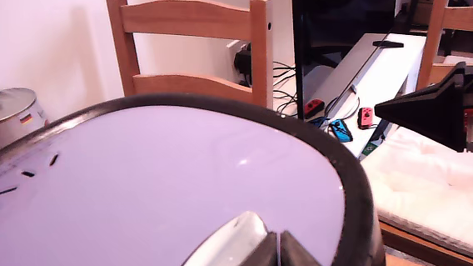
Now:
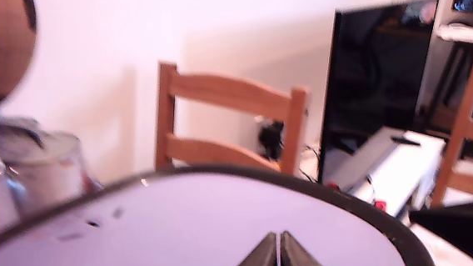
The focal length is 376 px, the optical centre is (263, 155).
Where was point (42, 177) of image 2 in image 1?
[3, 137]
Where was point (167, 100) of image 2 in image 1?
[125, 37]
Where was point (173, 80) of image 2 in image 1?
[124, 14]
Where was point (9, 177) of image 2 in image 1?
out of view
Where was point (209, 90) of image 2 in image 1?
[164, 18]
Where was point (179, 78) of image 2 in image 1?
[128, 10]
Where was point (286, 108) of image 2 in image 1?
[248, 25]
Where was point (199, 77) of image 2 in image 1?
[151, 6]
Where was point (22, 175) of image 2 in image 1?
out of view
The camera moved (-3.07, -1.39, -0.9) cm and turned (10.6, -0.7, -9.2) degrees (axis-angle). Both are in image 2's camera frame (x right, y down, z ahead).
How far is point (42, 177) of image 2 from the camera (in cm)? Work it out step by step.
Match in image 1: (3, 137)
Lens distortion: small
Without the rotation = (3, 137) rotated by (-10.6, 0.7, 9.2) degrees = (11, 166)
Disparity in x = 11 - 42 = -31 px
Pixels from centre = 11 - 263 = -252 px
Depth = (focal length * move right - pixels from centre * move ahead) / disparity = (376 * (-3.07) - (-252) * (-0.9)) / (-31) = (-1154.32 - 226.8) / (-31) = -1381.12 / (-31) = 44.6 cm
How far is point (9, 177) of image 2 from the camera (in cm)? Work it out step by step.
Match in image 1: out of view, so can't triangulate
Depth ~ 43.0 cm
